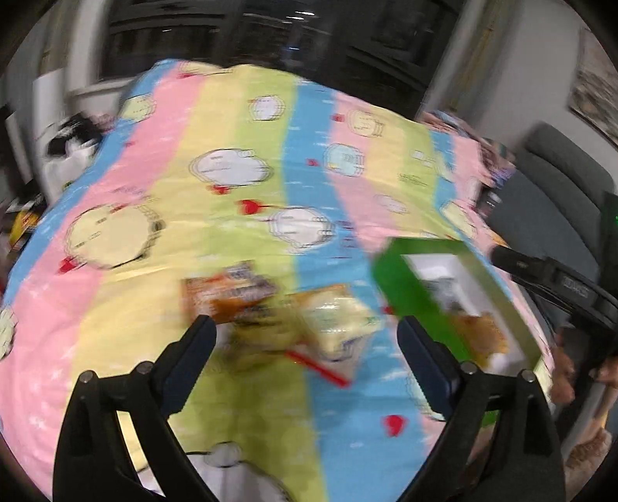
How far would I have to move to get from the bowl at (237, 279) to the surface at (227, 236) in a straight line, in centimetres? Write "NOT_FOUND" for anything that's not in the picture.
NOT_FOUND
So how far away from us is the surface at (302, 366) in this picture, in centimetres?
21.3 centimeters
Let me know whether the surface at (208, 258) is farther from the camera than 50 centimeters. Write 1 for yes and 0 for no.
0
What is the distance between the loose snack packets at (332, 325) and the surface at (479, 155), measured point to point, in centimetres? Write "NOT_FOUND" for anything that's not in the picture.
85.6 centimeters
